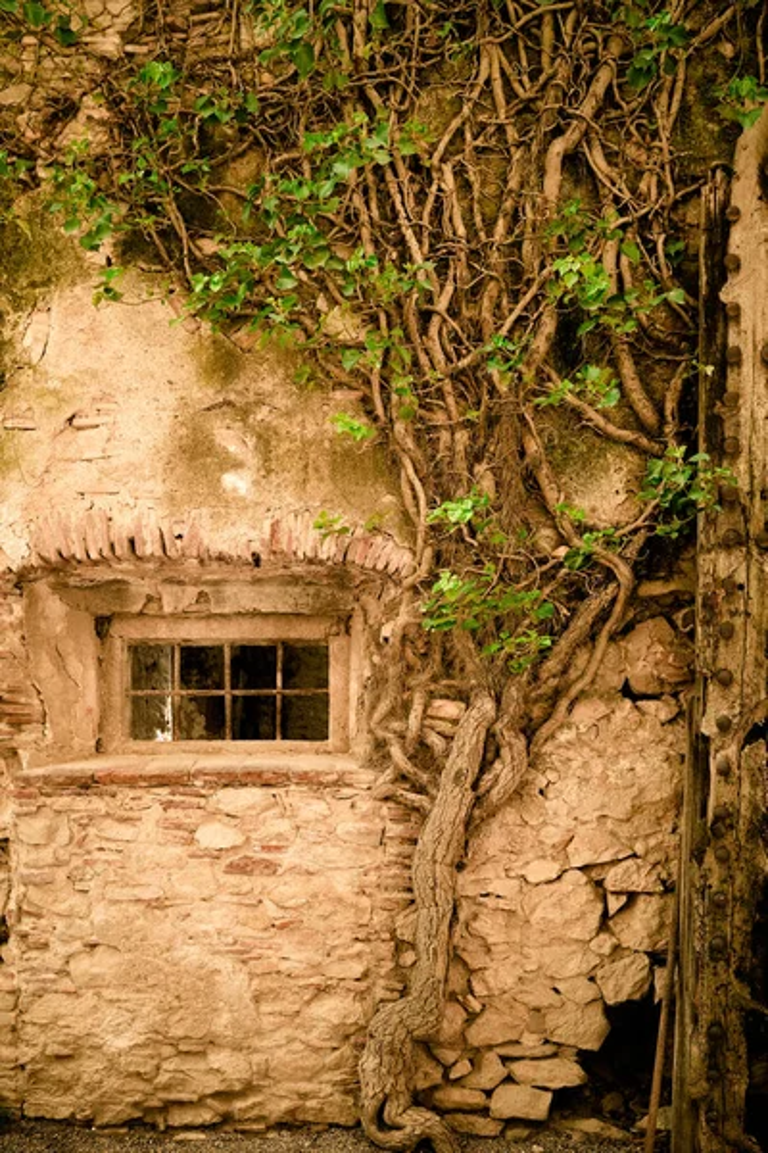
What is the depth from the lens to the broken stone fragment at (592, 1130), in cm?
304.9
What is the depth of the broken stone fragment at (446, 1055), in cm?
307.0
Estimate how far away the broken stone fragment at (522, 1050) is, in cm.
306.5
